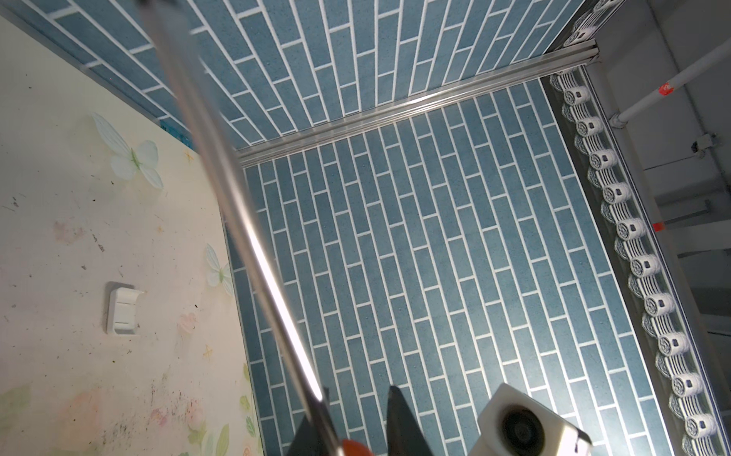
<question>Could you tell me how far apart the spot at pixel (278, 380) and the spot at pixel (110, 140) really are in inches? Leave out the unit.</question>
<answer>20.7</answer>
<question>From the camera's point of view, which is nearer: the spot at pixel (110, 140) or the spot at pixel (438, 79)?</question>
<answer>spot at pixel (110, 140)</answer>
<question>Estimate the distance from the camera to the spot at pixel (414, 275). [inches] Leave out the unit.</question>
<answer>23.9</answer>
